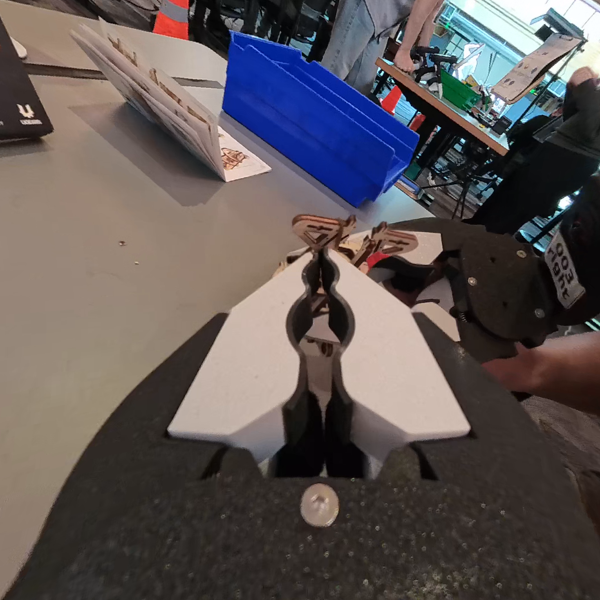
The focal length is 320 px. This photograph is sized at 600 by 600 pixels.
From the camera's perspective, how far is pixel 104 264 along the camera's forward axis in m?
0.235

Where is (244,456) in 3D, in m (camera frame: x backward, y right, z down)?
(-0.062, -0.010, 0.029)

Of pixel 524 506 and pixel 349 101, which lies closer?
pixel 524 506

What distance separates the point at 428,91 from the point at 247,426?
1.848 metres

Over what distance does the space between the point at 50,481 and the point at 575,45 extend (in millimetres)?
2847

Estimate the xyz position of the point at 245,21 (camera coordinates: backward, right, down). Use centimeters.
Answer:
(-256.4, -43.1, -233.0)

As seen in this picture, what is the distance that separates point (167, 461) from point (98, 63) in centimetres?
40.8

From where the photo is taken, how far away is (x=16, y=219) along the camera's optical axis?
230 mm

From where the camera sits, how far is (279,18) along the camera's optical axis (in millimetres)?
1724

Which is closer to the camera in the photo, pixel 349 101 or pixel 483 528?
pixel 483 528

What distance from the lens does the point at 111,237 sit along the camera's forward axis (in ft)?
0.831

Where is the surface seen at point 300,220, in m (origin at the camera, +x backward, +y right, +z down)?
(-0.140, 0.001, -0.036)

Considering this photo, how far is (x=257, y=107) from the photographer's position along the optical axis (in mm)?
462

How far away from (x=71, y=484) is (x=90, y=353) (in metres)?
0.156

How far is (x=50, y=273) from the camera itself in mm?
215

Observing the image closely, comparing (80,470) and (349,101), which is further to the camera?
(349,101)

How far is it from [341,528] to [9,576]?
0.520ft

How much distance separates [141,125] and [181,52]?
33.7 cm

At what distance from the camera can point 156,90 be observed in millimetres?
290

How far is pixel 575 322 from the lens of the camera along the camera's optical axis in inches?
7.16

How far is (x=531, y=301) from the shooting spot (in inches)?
7.11
